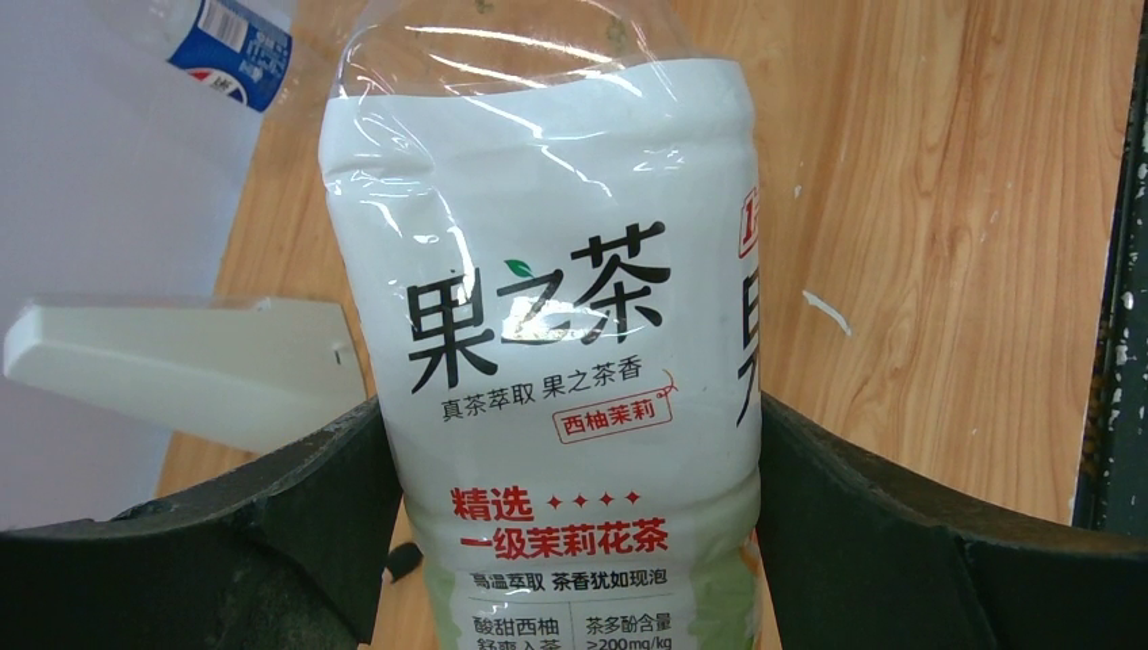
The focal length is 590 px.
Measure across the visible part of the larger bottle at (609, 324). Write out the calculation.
Real size ≈ 7.1 cm
Opposite edges: (363, 326), (757, 323)
Apparent size = √((757 − 363)² + (326 − 323)²) = 394 px
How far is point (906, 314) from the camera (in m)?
0.287
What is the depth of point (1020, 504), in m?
0.251
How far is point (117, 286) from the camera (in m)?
0.553
